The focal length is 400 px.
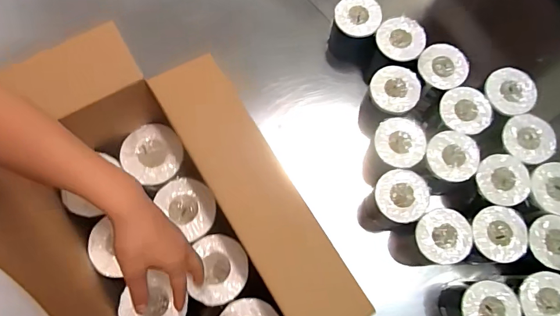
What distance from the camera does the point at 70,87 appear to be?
2.204 ft

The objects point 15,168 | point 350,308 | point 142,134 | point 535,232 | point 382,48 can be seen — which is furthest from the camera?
point 382,48

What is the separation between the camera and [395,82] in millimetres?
756

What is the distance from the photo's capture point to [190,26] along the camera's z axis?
1.077 metres

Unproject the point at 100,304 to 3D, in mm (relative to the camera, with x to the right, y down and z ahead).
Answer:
(-239, 194, 535)

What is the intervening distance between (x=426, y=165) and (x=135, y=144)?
490 millimetres

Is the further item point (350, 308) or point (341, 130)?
point (341, 130)

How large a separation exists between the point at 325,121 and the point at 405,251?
315 millimetres

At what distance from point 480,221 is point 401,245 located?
178mm

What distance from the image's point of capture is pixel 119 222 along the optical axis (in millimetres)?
421

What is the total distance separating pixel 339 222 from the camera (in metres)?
0.869

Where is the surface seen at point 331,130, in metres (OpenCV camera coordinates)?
(0.113, -0.060, 0.876)

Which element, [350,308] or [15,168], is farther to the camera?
[350,308]

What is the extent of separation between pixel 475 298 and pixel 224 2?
35.04 inches

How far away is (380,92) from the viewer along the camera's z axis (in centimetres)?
75.1

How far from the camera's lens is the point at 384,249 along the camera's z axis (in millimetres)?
825

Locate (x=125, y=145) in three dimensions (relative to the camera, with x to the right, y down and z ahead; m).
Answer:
(-0.231, -0.019, 0.603)

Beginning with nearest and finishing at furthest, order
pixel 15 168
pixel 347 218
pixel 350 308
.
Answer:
pixel 15 168
pixel 350 308
pixel 347 218

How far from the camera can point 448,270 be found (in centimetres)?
77.6

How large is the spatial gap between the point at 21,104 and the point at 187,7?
804mm

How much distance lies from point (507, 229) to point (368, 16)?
1.528 feet

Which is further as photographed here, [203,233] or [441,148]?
[441,148]

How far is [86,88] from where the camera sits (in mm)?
677
